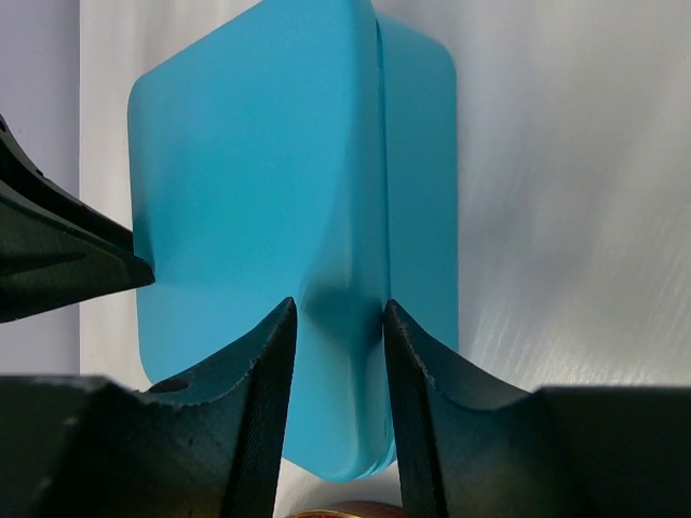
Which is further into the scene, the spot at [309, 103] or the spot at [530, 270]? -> The spot at [530, 270]
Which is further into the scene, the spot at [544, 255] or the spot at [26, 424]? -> The spot at [544, 255]
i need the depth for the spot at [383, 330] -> 14.2 centimetres
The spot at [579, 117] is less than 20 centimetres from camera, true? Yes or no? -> Yes
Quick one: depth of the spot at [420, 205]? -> 15.7 centimetres
